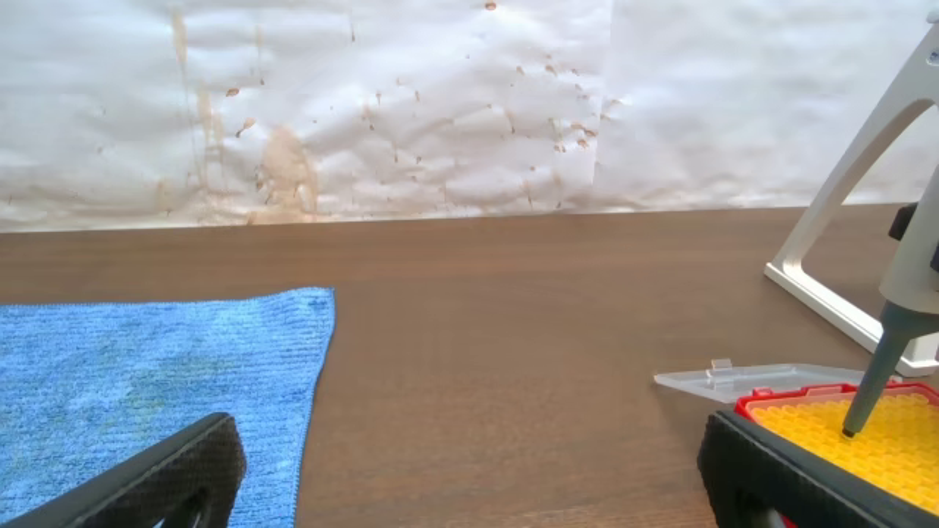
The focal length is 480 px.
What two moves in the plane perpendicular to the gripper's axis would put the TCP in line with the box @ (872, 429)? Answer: Right: 8.9 inches, then down: 5.0 inches.
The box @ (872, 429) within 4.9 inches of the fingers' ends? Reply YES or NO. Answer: NO.
